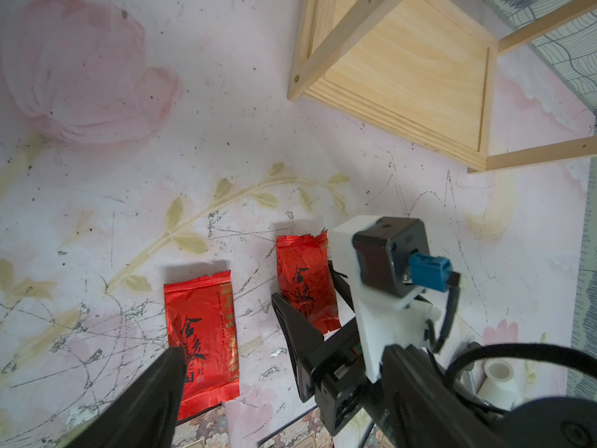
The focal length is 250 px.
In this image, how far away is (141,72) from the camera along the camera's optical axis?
0.631 ft

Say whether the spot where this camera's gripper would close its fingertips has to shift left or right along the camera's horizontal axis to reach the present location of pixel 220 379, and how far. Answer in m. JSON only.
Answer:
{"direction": "left", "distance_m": 0.061}

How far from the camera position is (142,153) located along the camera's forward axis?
0.194 m

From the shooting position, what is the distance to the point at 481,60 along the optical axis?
362 millimetres

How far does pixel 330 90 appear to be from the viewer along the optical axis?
0.811 feet

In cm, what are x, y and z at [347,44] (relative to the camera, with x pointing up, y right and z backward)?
(11.5, 3.3, -17.1)

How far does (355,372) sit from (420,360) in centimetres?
4.3

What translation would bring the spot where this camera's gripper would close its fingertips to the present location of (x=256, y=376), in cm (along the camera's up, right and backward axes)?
(-9.0, -3.5, -14.8)

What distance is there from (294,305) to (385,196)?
0.170 m

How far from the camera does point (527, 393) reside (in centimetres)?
47.3

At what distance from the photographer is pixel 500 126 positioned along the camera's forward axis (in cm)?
42.5

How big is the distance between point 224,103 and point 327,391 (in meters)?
0.227

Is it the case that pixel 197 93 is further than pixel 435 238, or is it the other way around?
pixel 435 238

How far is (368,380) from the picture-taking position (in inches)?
6.61

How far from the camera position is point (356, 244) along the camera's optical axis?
0.437 ft

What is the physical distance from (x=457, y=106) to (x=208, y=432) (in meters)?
0.445

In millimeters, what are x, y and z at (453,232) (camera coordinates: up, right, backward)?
(-11, 220, -374)

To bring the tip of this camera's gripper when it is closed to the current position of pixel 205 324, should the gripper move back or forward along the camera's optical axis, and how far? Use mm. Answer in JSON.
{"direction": "forward", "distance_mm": 106}

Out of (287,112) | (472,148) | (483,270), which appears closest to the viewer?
(287,112)

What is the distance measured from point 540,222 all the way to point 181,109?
614mm

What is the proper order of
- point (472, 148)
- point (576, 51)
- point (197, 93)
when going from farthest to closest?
point (576, 51) → point (472, 148) → point (197, 93)

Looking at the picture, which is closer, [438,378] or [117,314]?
[438,378]

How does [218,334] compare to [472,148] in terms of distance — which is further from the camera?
[472,148]

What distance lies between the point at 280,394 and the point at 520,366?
45.4 cm

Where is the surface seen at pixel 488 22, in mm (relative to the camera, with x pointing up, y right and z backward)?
(295, 295, -405)

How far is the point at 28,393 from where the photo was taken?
0.166 metres

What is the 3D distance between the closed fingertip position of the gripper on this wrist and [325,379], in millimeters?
83
